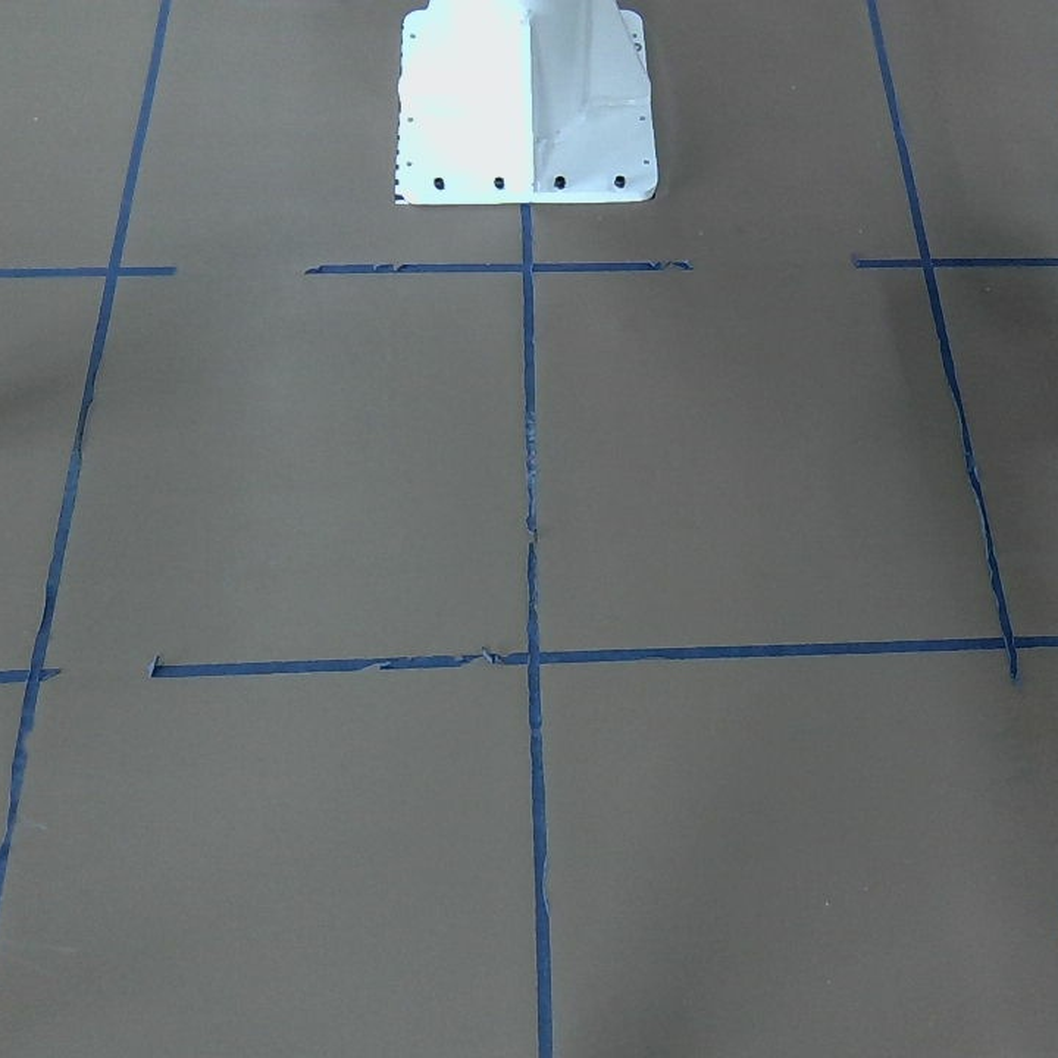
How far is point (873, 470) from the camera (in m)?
0.92
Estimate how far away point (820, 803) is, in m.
0.80
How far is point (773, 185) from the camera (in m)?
1.06
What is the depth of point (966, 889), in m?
0.78
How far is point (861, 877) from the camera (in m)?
0.78
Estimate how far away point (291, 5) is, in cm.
112.5
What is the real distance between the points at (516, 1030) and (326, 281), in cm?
68.1
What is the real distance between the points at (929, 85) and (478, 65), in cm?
50.7
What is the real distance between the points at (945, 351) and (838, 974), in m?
0.57
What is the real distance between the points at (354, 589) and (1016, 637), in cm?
56.2
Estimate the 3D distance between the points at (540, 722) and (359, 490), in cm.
26.1
